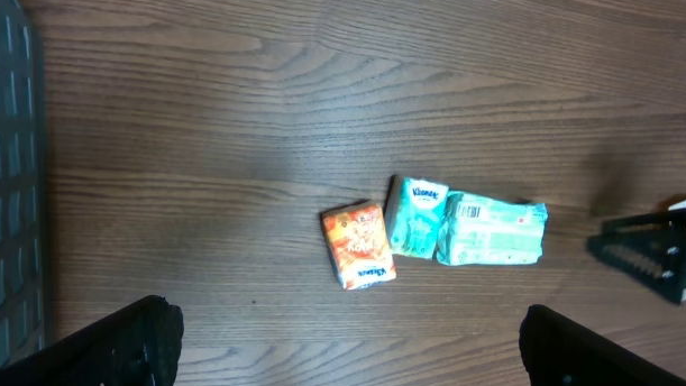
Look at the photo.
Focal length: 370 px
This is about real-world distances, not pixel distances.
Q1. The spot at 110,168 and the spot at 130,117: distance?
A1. 4.5 centimetres

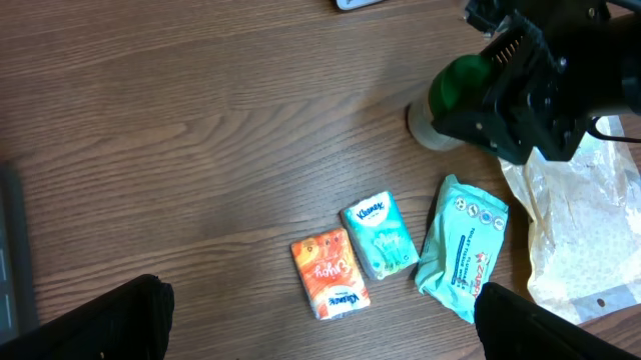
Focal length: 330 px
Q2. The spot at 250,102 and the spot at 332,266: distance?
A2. 18.6 centimetres

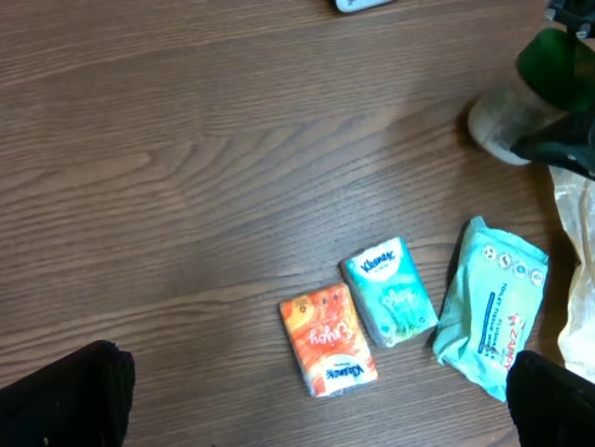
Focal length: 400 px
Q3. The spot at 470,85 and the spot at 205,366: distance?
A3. 33.3 centimetres

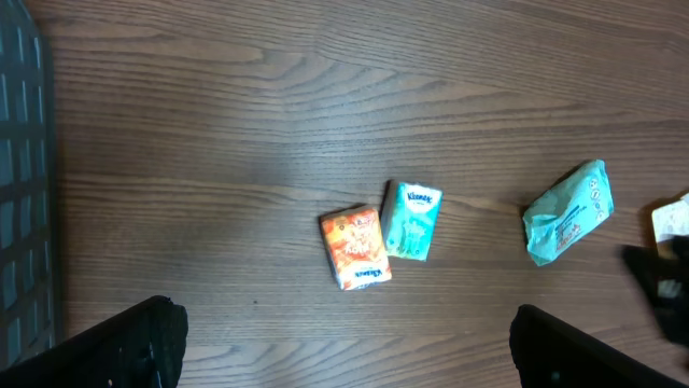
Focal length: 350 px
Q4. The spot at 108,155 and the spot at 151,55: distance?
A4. 9.1 centimetres

